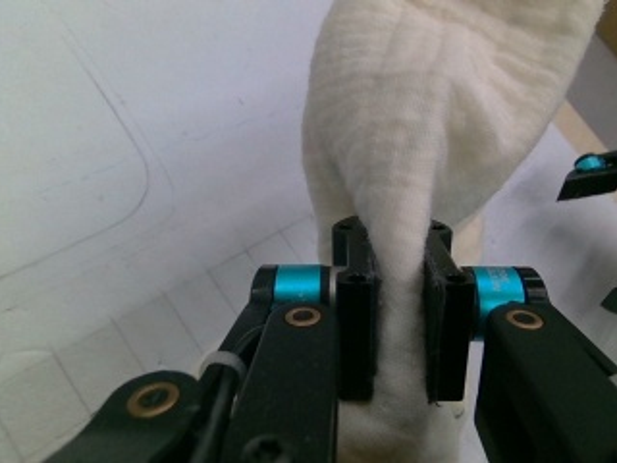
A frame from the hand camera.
<question>camera to point (542,313) distance pls</question>
<answer>about 6.8 cm</answer>
<question>What depth would a depth sensor at the camera report for point (598,259)?</question>
<answer>about 29.8 cm</answer>
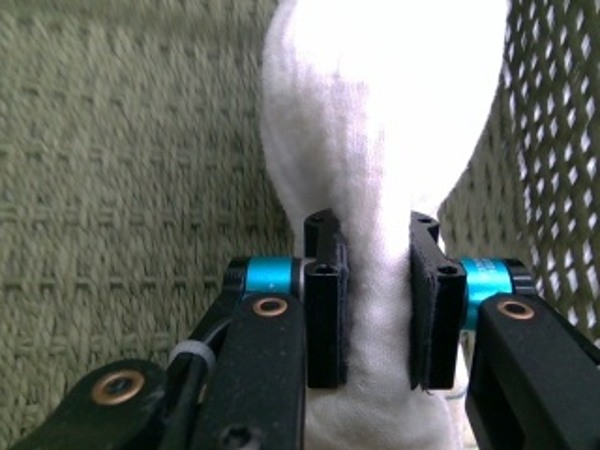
<question>camera to point (452,317) distance pls</question>
<answer>about 7.9 cm</answer>
<question>What depth would a depth sensor at the camera report for point (102,154)?</question>
<answer>about 15.6 cm</answer>
